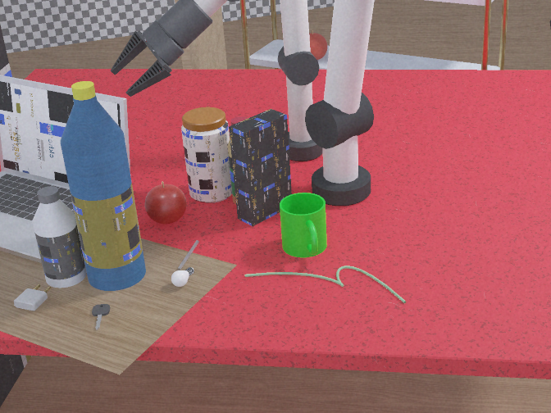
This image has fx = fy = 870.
The segment joining the jar at <207, 154> and the spot at pixel <237, 388> has a length of 0.90 m.
The estimated distance from the spot at pixel <516, 404> to the mug at <305, 227> is 1.02 m.
The range from the camera to the jar at <207, 154> is 1.47 m.
Of the spot at pixel <34, 247> and the spot at pixel <516, 404>, the one sitting further away is the spot at pixel <516, 404>.
In camera coordinates, the spot at pixel <194, 146> has a depth of 1.47 m.
